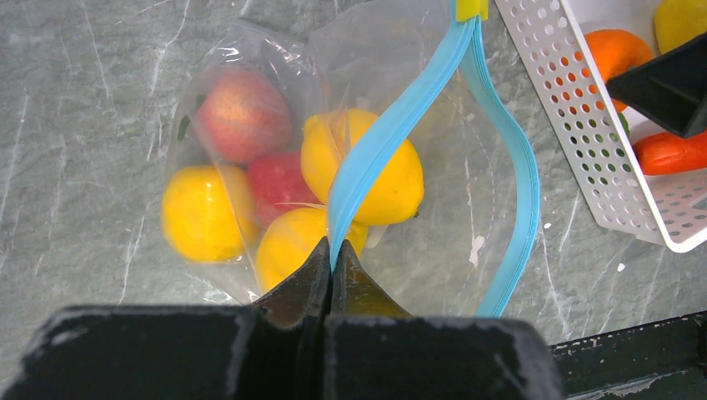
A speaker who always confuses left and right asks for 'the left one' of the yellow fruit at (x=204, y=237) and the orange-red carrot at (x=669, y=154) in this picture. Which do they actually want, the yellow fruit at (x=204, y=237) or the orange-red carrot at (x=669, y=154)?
the orange-red carrot
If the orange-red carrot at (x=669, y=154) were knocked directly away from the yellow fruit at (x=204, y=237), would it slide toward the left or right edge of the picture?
right
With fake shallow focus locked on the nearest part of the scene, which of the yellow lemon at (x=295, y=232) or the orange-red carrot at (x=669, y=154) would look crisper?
the yellow lemon
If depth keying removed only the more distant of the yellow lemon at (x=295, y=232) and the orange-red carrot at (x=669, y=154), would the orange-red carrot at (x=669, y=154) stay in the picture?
no
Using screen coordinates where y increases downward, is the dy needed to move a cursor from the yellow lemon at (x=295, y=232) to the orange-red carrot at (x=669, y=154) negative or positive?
negative
